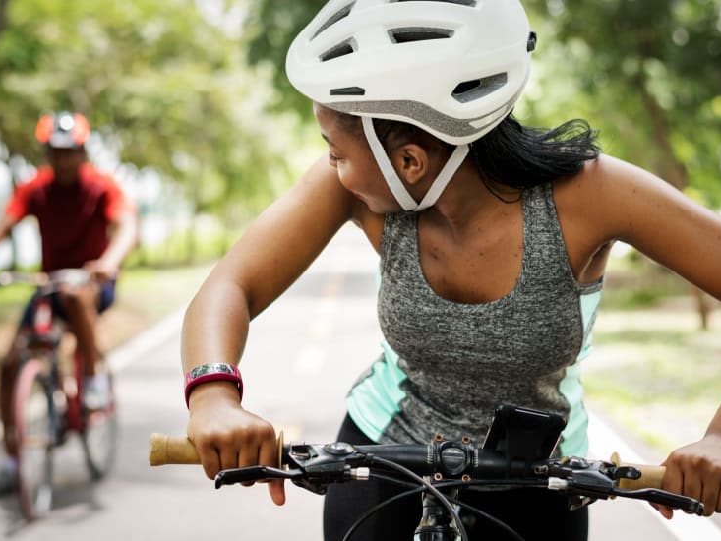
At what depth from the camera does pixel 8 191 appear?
90.7ft

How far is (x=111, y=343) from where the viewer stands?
538 inches

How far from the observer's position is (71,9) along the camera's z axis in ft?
45.3

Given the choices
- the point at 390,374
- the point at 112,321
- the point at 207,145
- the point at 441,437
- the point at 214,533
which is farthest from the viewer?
the point at 207,145

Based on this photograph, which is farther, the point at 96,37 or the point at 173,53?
the point at 173,53

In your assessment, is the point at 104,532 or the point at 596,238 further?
the point at 104,532

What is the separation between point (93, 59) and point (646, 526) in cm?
1866

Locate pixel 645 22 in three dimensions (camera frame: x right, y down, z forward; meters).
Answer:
(3.99, -3.47, 14.90)

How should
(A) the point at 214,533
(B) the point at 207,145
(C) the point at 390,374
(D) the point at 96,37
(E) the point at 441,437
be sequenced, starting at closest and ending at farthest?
(E) the point at 441,437, (C) the point at 390,374, (A) the point at 214,533, (D) the point at 96,37, (B) the point at 207,145

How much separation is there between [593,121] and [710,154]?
14.1 ft

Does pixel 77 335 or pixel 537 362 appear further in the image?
pixel 77 335

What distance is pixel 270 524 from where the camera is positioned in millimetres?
5498

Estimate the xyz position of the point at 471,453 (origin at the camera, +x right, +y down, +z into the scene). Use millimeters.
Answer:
(190, 314, 1821)

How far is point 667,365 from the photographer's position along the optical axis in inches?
429

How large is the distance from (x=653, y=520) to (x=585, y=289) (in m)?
3.62

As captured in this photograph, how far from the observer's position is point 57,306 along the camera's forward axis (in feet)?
20.2

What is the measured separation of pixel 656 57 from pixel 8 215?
12.5 m

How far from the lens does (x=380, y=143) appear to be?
1.96 m

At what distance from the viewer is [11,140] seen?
2398cm

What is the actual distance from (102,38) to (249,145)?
1336cm

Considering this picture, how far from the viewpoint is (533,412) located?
173cm

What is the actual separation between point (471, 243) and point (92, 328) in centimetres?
438

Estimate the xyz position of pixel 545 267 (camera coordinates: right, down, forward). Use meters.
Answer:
(0.36, -0.01, 2.07)
